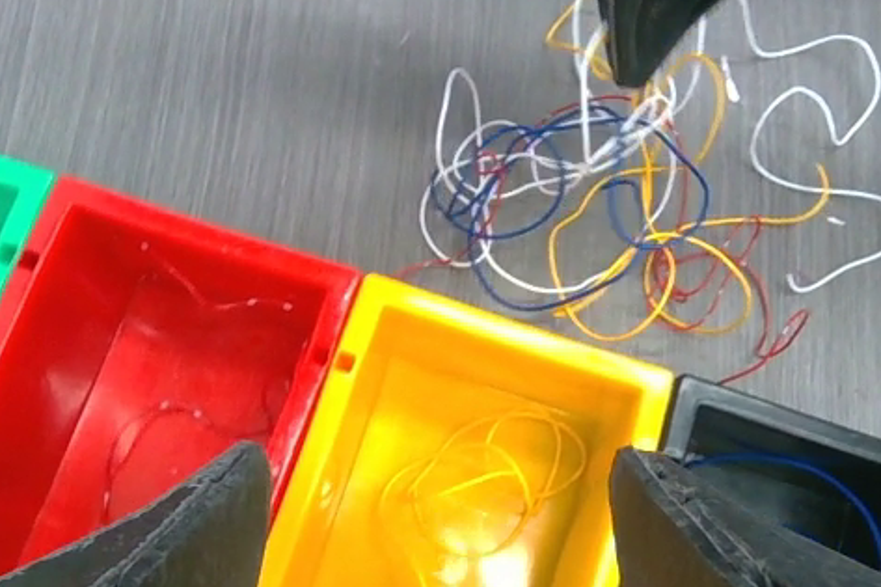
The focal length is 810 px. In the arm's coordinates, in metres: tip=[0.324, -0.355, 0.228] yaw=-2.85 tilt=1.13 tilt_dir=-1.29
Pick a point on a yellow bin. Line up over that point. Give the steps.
Yellow bin: at (436, 578)
Going straight down, the gripper lands at: (451, 528)
Offset right in the picture ≈ -0.006 m
Offset up in the picture ≈ -0.021 m
Picture right, in the arm's axes = (cos(yaw), sin(yaw)) = (cos(-2.85), sin(-2.85)) = (-0.958, -0.287)
Picture up, in the arm's axes = (-sin(yaw), cos(yaw)) = (0.287, -0.958)
Move = offset right × picture right + offset up × picture up = -0.006 × (-0.958, -0.287) + (-0.021) × (0.287, -0.958) = (0.000, 0.022) m
Goal = tip + move = (0.324, -0.355) + (0.000, 0.022) = (0.324, -0.333) m
Length of the move = √(0.000² + 0.022²) = 0.022 m
Already lined up (within 0.02 m)? 0.022 ≥ 0.02, so no
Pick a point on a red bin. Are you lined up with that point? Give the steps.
Red bin: at (151, 358)
Going straight down, the gripper lands at: (451, 528)
Offset right in the picture ≈ -0.135 m
Offset up in the picture ≈ 0.075 m
Picture right, in the arm's axes = (cos(yaw), sin(yaw)) = (cos(-2.85), sin(-2.85)) = (-0.958, -0.287)
Picture up, in the arm's axes = (-sin(yaw), cos(yaw)) = (0.287, -0.958)
Move = offset right × picture right + offset up × picture up = -0.135 × (-0.958, -0.287) + 0.075 × (0.287, -0.958) = (0.151, -0.033) m
Goal = tip + move = (0.324, -0.355) + (0.151, -0.033) = (0.475, -0.388) m
Length of the move = √(0.151² + (-0.033)²) = 0.155 m
Lined up (within 0.02 m)? 0.155 ≥ 0.02, so no
